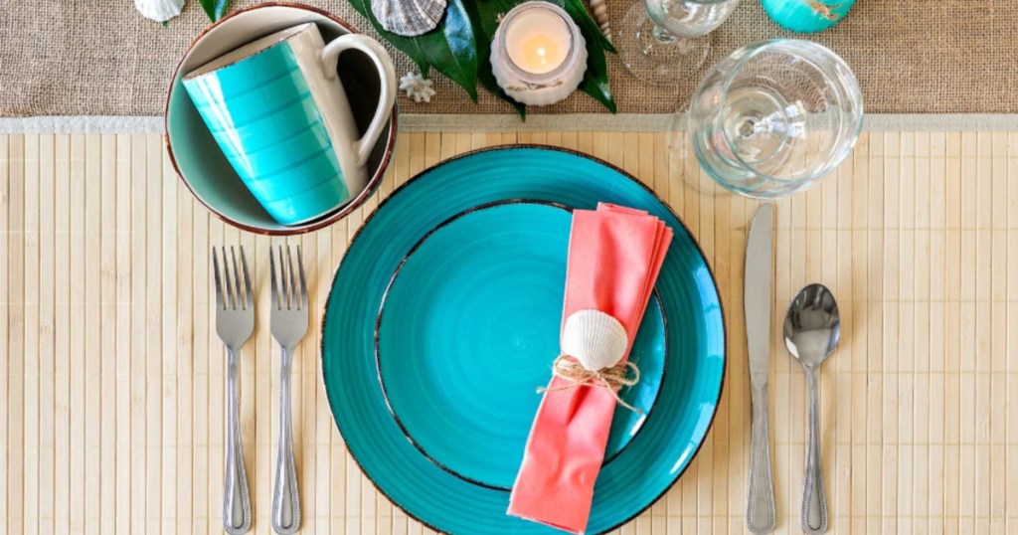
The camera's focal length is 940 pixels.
**Is the turquoise object at <491, 339>'s width bigger than 3.7 inches?
A: Yes B: No**
A

**If you measured the longest edge of the silver spoon and of the silver fork at <287, 341>, which would be greater?
A: the silver spoon B: the silver fork**
B

**How long is the coral cloth napkin in reality?
A: 3.9 inches B: 8.1 inches C: 1.9 inches**
B

**Which is nearer to us in this shot, the striped teal mug or the silver spoon?
A: the striped teal mug B: the silver spoon**
A

